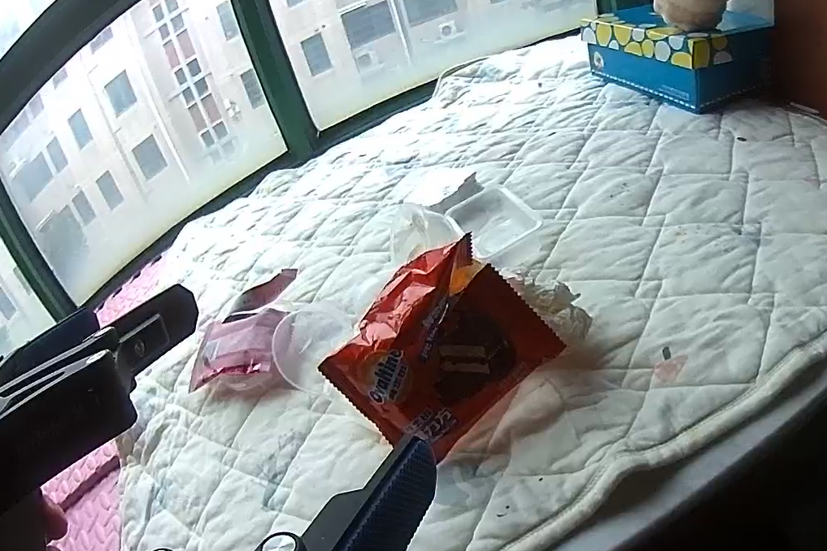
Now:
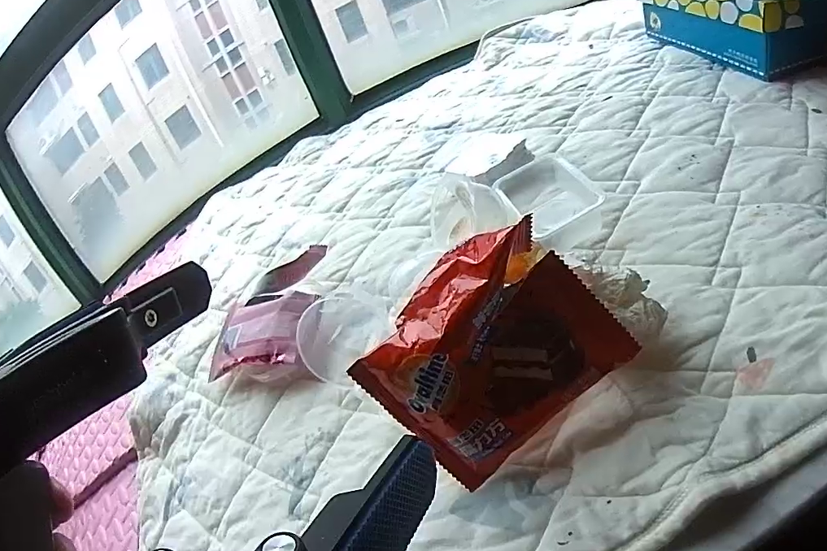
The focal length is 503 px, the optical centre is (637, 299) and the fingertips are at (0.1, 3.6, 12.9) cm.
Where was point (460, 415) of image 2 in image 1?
[412, 404]
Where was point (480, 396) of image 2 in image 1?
[429, 388]
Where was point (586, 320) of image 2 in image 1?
[518, 322]
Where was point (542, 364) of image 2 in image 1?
[481, 360]
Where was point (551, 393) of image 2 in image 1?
[489, 385]
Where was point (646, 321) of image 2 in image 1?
[572, 324]
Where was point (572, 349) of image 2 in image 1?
[505, 347]
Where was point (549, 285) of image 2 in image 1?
[486, 293]
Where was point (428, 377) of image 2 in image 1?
[386, 371]
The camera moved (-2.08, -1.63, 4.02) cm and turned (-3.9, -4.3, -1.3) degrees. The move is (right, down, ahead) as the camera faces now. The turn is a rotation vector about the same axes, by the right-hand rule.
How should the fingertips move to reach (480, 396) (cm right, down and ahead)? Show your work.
In image 1: (429, 388)
Lens distortion: noticeable, but triangulation still works here
Corrected for the turn = (429, 388) rotated by (3.9, 4.3, 1.3) degrees = (472, 347)
Disparity in y = 347 - 396 = -49 px
Pixels from centre = 347 - 299 = 48 px
Depth = (focal length * move down - pixels from centre * move ahead) / disparity = (503 * (-1.63) - 48 * 4.02) / (-49) = (-819.89 - 192.96) / (-49) = -1012.85 / (-49) = 20.7 cm
Right of the camera: about -6.8 cm
Down from the camera: about 4.2 cm
Offset = (right, down, depth) - fingertips = (-6.8, 4.2, 20.7) - (0.1, 3.6, 12.9) = (-6.9, 0.6, 7.8) cm
Between the fingers? no
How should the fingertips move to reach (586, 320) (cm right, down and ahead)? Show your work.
In image 1: (518, 322)
Lens distortion: small
Corrected for the turn = (518, 322) rotated by (3.9, 4.3, 1.3) degrees = (557, 285)
Disparity in y = 285 - 320 = -35 px
Pixels from centre = 285 - 299 = -14 px
Depth = (focal length * move down - pixels from centre * move ahead) / disparity = (503 * (-1.63) - (-14) * 4.02) / (-35) = (-819.89 - (-56.28)) / (-35) = -763.61 / (-35) = 21.8 cm
Right of the camera = (x - centre x) * depth / focal length = (586 - 637) * 21.8 / 503 = -2.2 cm
Down from the camera = (y - centre y) * depth / focal length = (320 - 299) * 21.8 / 503 = 0.9 cm
Offset = (right, down, depth) - fingertips = (-2.2, 0.9, 21.8) - (0.1, 3.6, 12.9) = (-2.3, -2.7, 8.9) cm
Between the fingers? no
